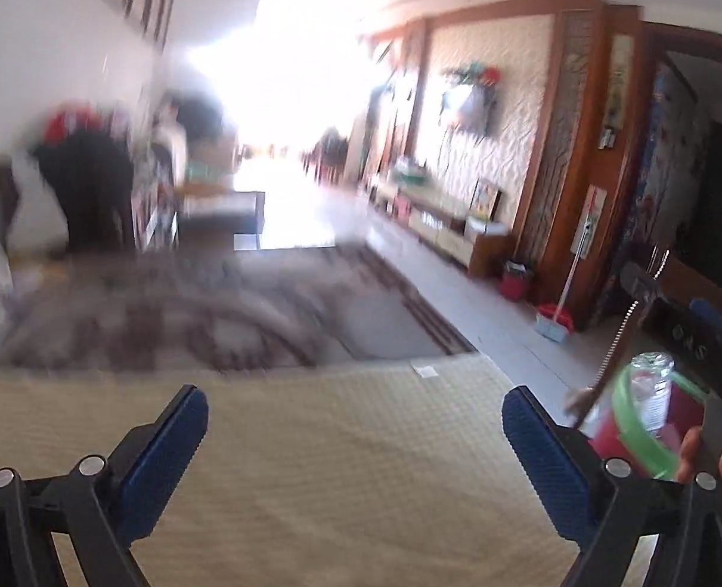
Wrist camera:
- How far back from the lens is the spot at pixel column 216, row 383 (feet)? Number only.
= 1.3
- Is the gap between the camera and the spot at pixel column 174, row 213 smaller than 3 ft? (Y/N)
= N
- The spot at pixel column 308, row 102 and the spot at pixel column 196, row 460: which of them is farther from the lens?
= spot at pixel column 308, row 102
